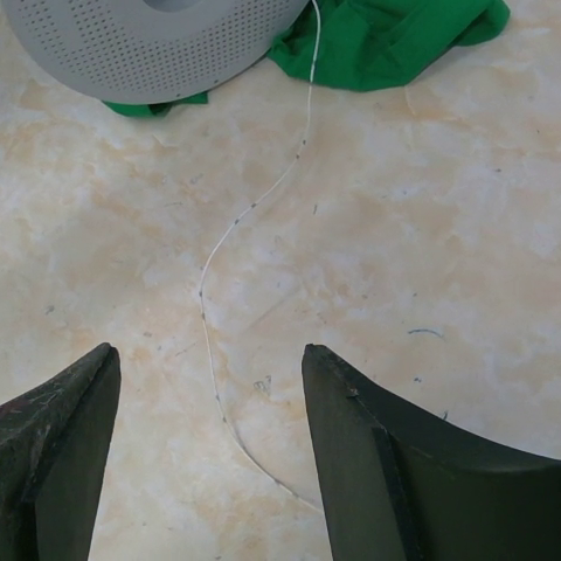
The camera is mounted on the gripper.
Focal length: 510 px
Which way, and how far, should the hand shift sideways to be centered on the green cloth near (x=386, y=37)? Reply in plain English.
In the left-right direction, the green cloth near (x=386, y=37) is displaced from the claw by 0.105 meters right.

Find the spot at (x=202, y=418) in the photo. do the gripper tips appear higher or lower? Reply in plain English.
The gripper tips are higher in the photo.

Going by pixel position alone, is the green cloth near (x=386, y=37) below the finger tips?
No.

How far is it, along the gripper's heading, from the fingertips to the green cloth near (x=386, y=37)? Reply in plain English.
Along where the gripper points, the separation between its tips and the green cloth near (x=386, y=37) is 0.243 meters.

